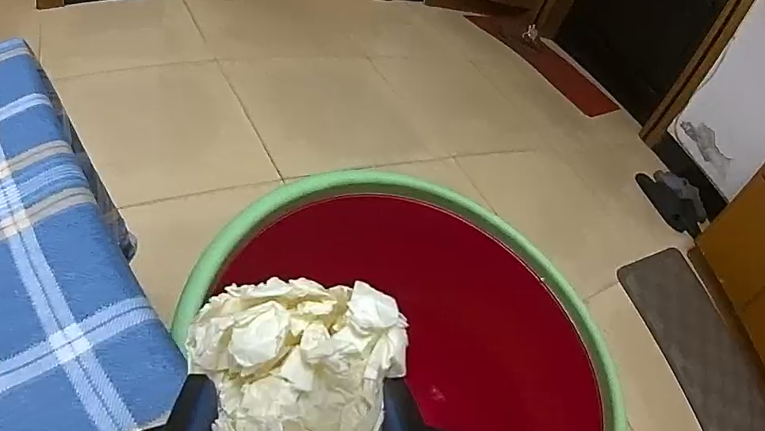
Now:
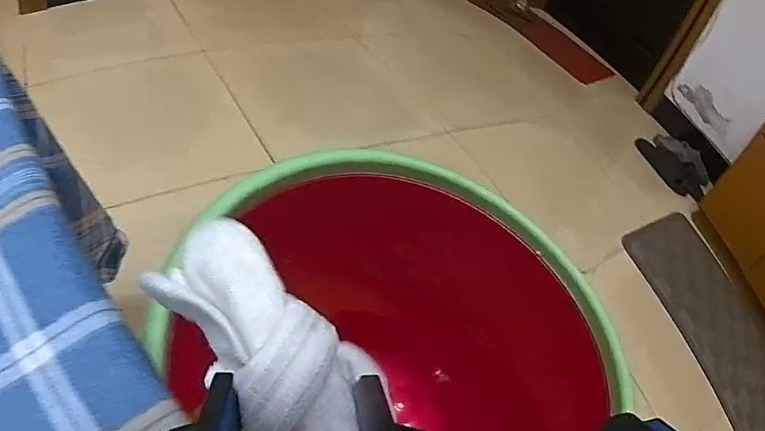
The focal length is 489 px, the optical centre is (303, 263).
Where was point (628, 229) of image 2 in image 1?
[624, 262]
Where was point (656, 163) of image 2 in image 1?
[655, 198]
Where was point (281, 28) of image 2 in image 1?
[295, 43]
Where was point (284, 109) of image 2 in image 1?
[293, 124]
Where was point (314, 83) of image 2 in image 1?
[324, 100]
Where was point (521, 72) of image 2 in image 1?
[527, 102]
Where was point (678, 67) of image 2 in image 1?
[682, 105]
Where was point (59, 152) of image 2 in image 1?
[81, 149]
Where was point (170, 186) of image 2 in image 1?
[177, 192]
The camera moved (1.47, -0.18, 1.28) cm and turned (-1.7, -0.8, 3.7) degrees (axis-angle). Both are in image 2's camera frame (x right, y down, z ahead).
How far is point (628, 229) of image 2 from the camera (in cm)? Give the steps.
In image 1: (624, 262)
Lens distortion: too large to triangulate
Depth by eye ≈ 116.9 cm
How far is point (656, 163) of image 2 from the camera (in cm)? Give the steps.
In image 1: (655, 198)
Lens distortion: too large to triangulate
Depth by eye ≈ 141.8 cm
